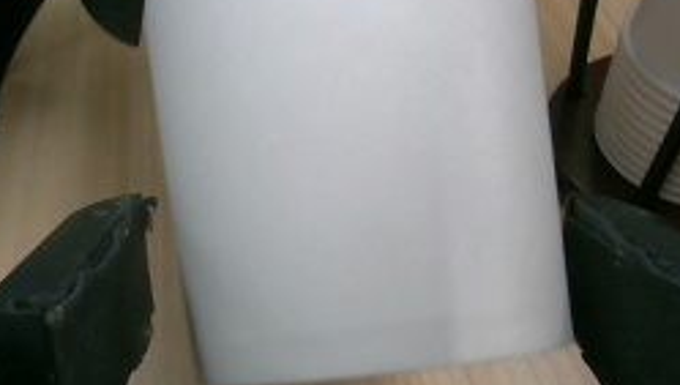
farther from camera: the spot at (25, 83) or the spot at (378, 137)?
spot at (25, 83)
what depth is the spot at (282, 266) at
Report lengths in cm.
9.2
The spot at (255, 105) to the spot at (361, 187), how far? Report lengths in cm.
2.1
